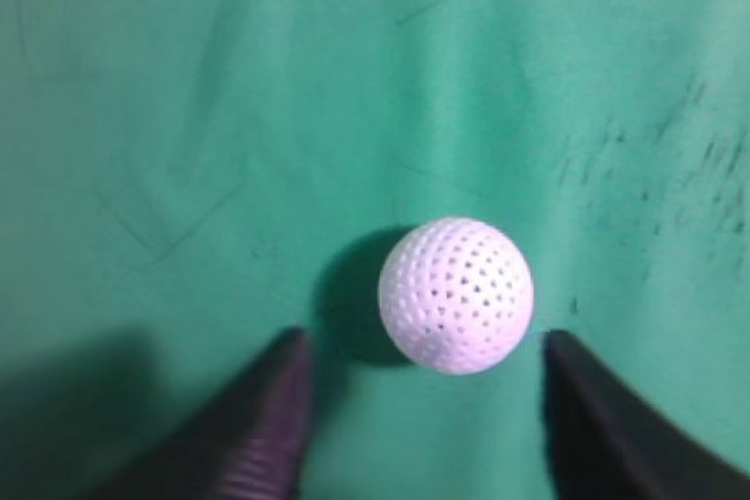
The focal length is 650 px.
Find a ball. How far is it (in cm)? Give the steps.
Location: (457, 295)
Edges: (455, 217), (455, 375)
Size in the image = 375 - 217 = 158 px
Actual size ≈ 4.0 cm
Distance from the camera = focal length * actual size / size in the image = 650 * 4.0 / 158 = 16.5 cm
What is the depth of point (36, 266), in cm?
20.1
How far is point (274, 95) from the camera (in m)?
0.195
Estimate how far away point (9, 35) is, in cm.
19.9
